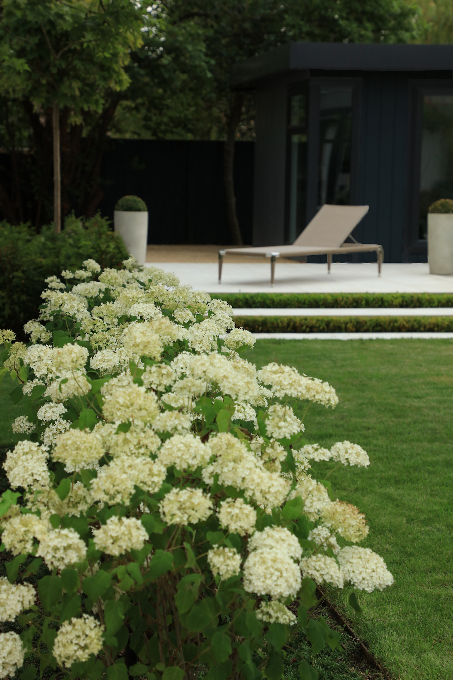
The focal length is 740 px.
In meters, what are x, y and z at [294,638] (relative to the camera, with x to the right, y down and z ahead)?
(0.22, 0.94, 2.33)

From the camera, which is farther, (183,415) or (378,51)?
(378,51)

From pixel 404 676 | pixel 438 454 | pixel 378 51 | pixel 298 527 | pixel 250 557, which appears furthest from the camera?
pixel 378 51

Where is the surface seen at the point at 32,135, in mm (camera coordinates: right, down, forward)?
(-4231, -4466, 16172)

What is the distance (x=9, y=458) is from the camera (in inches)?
64.1

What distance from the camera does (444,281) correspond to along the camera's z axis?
10.4m

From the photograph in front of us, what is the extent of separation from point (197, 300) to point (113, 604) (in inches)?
67.8

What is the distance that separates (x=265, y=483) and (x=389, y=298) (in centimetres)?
714

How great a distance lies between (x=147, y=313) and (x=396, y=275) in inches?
363

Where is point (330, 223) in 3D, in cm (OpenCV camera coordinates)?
(153, -171, 1091)

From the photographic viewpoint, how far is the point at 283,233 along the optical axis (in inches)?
547

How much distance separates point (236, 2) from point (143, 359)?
16034mm

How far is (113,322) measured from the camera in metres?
2.79

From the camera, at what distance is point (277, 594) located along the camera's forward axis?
1346 millimetres

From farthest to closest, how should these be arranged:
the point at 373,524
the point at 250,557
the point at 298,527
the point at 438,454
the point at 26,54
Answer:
the point at 26,54
the point at 438,454
the point at 373,524
the point at 298,527
the point at 250,557

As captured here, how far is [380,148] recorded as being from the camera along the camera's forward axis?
13.0m

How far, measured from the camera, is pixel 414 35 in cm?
1842

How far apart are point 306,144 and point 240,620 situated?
12.0 metres

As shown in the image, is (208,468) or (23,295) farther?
(23,295)

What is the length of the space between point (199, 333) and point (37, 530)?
1.00 meters

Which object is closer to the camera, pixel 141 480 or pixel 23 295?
pixel 141 480

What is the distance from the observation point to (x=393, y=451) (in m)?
4.05

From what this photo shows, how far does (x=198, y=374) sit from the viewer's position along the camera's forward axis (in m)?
1.75
